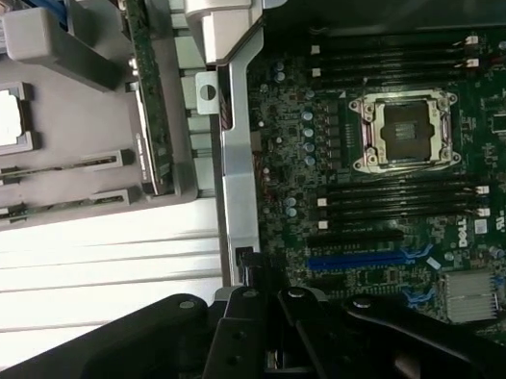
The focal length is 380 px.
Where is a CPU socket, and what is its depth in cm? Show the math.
Position in the image: (406, 124)
Edge pixels: (361, 134), (450, 128)
Span in the image = sqrt((450 - 361)^2 + (134 - 128)^2) = 89 px
Real span: about 8.4 cm
Distance from the camera = focal length * real span / span in the image = 380 * 8.4 / 89 = 35.9 cm
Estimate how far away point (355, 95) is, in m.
0.353
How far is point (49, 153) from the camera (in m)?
0.359
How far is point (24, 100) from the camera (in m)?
0.353
